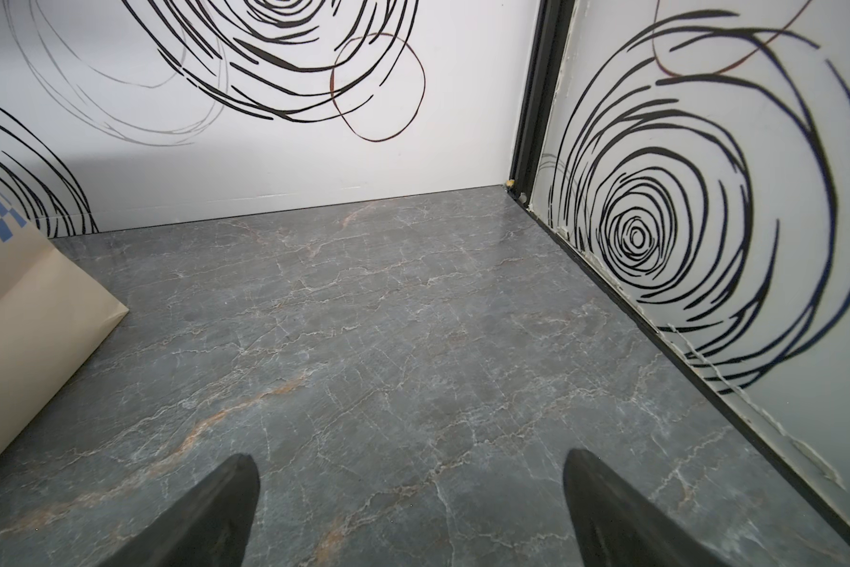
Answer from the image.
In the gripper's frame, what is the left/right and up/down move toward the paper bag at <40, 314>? 25.8 cm to the left and 3.1 cm down.
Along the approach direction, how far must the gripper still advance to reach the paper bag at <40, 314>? 13.3 cm.
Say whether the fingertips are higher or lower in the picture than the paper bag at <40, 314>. Lower.
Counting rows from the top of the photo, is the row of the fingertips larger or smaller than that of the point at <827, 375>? Larger.
